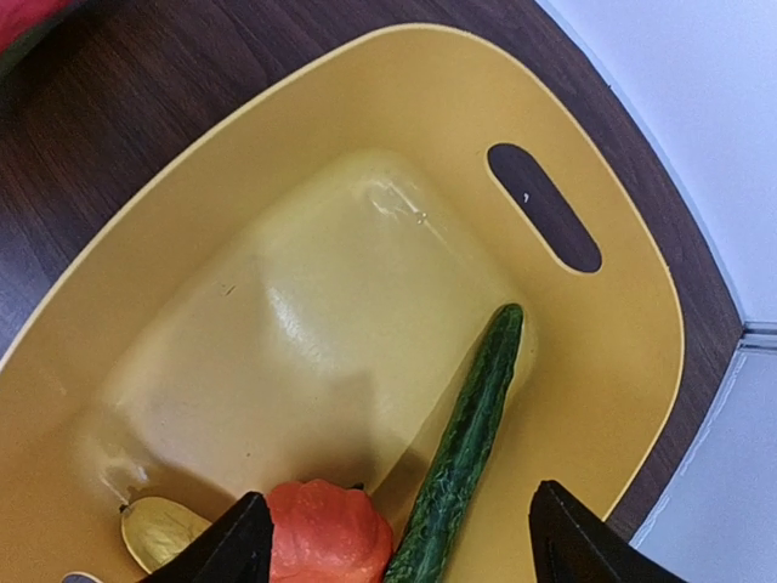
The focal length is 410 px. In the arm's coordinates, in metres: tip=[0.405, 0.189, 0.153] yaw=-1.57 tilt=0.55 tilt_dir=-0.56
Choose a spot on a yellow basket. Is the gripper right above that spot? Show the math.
Yellow basket: at (268, 324)
Spot straight below the gripper: (324, 397)
Gap right in the picture ≈ -0.030 m
Gap up in the picture ≈ 0.042 m
Picture right, in the arm's axes = (cos(yaw), sin(yaw)) = (cos(-1.57), sin(-1.57)) = (0.001, -1.000)
Picture up, in the arm's axes = (-sin(yaw), cos(yaw)) = (1.000, 0.001)
Move = gap right * picture right + gap up * picture up = -0.030 * (0.001, -1.000) + 0.042 * (1.000, 0.001) = (0.042, 0.030) m
Target = tip + move = (0.405, 0.189) + (0.042, 0.030) = (0.447, 0.219) m
Distance to move = sqrt(0.042^2 + 0.030^2) = 0.052 m
Lined up (within 0.02 m)? 0.052 >= 0.02, so no
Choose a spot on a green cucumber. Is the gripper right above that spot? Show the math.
Green cucumber: at (419, 559)
Spot straight below the gripper: (324, 397)
Gap right in the picture ≈ 0.033 m
Gap up in the picture ≈ -0.073 m
Picture right, in the arm's axes = (cos(yaw), sin(yaw)) = (cos(-1.57), sin(-1.57)) = (0.001, -1.000)
Picture up, in the arm's axes = (-sin(yaw), cos(yaw)) = (1.000, 0.001)
Move = gap right * picture right + gap up * picture up = 0.033 * (0.001, -1.000) + (-0.073) * (1.000, 0.001) = (-0.073, -0.033) m
Target = tip + move = (0.405, 0.189) + (-0.073, -0.033) = (0.332, 0.156) m
Distance to move = sqrt((-0.073)^2 + (-0.033)^2) = 0.080 m
Lined up (within 0.02 m)? 0.080 >= 0.02, so no
